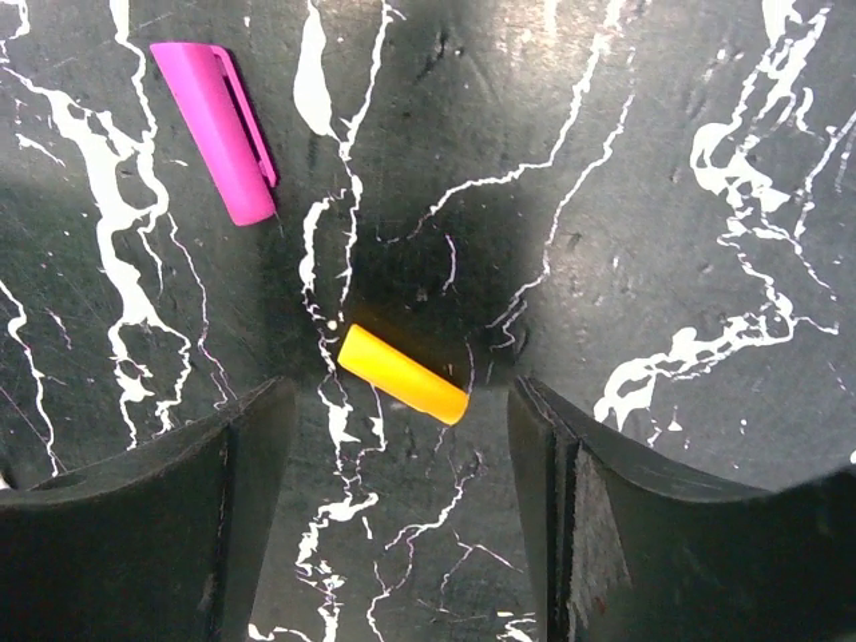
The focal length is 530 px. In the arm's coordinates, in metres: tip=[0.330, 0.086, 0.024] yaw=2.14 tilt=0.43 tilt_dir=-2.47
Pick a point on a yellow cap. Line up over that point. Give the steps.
Yellow cap: at (372, 360)
Where the gripper would land: (401, 379)
Offset right in the picture ≈ -0.008 m
Offset up in the picture ≈ 0.006 m
Picture right, in the arm's axes = (cos(yaw), sin(yaw)) = (cos(2.14), sin(2.14)) = (-0.539, 0.842)
Picture up, in the arm's axes = (-sin(yaw), cos(yaw)) = (-0.842, -0.539)
Move = offset right · picture right + offset up · picture up = -0.008 · (-0.539, 0.842) + 0.006 · (-0.842, -0.539) = (-0.001, -0.010) m
Target = tip + move = (0.330, 0.086) + (-0.001, -0.010) = (0.329, 0.076) m
Length of the move = √((-0.001)² + (-0.010)²) = 0.010 m
Lined up to begin with (within 0.02 m)? 0.010 < 0.02, so yes
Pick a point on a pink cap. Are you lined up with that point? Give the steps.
Pink cap: at (201, 74)
Where the gripper would land: (401, 379)
Offset right in the picture ≈ -0.043 m
Offset up in the picture ≈ 0.080 m
Picture right, in the arm's axes = (cos(yaw), sin(yaw)) = (cos(2.14), sin(2.14)) = (-0.539, 0.842)
Picture up, in the arm's axes = (-sin(yaw), cos(yaw)) = (-0.842, -0.539)
Move = offset right · picture right + offset up · picture up = -0.043 · (-0.539, 0.842) + 0.080 · (-0.842, -0.539) = (-0.044, -0.079) m
Target = tip + move = (0.330, 0.086) + (-0.044, -0.079) = (0.286, 0.007) m
Length of the move = √((-0.044)² + (-0.079)²) = 0.090 m
Lined up (within 0.02 m)? 0.090 ≥ 0.02, so no
